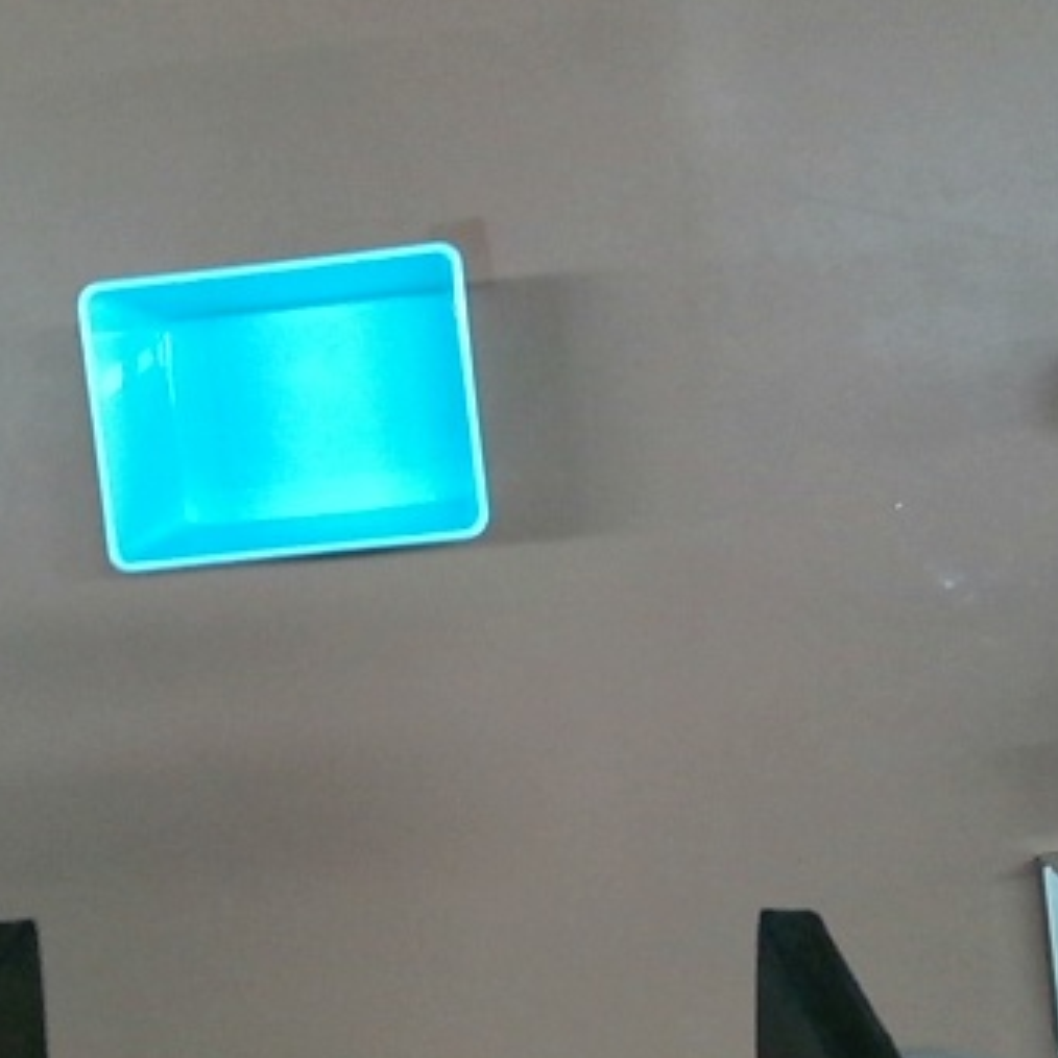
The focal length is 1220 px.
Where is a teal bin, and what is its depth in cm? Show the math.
Position in the image: (280, 408)
Endpoints: (94, 429), (473, 389)
Apparent span = sqrt((473 - 94)^2 + (429 - 389)^2) = 381 px
Physical span: about 15.5 cm
Distance = focal length * physical span / apparent span = 1220 * 15.5 / 381 = 49.6 cm
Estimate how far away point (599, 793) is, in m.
0.521
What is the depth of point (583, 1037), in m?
0.528
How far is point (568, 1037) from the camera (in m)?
0.528
